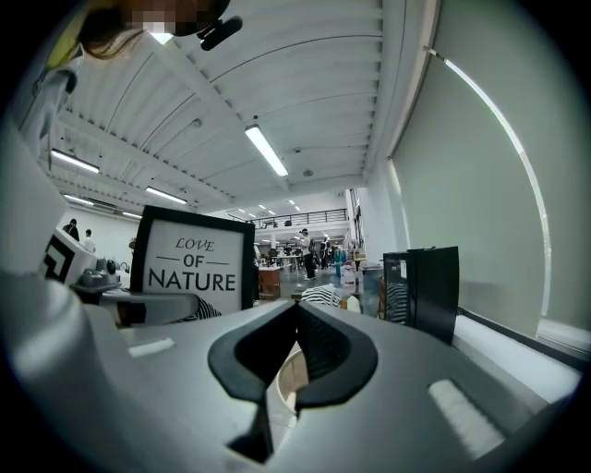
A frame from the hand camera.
Operator: Of the surface at (245, 232) and the surface at (373, 227), which has the smaller depth?
Robot: the surface at (245, 232)
Operator: What depth would a depth sensor at the camera report for the surface at (322, 115)? A rough figure will do.
Robot: 1.6 m from the camera.
Operator: Looking at this photo, what's the depth of the surface at (188, 148)? A rough figure will do.
Robot: 1.9 m from the camera.
Operator: Say whether the surface at (372, 257) is located less than 7 m from the camera that shot this. Return a boolean.
Robot: True
Operator: What's the depth of the surface at (386, 319) in this frame? A rough figure will do.
Robot: It's about 0.9 m away.
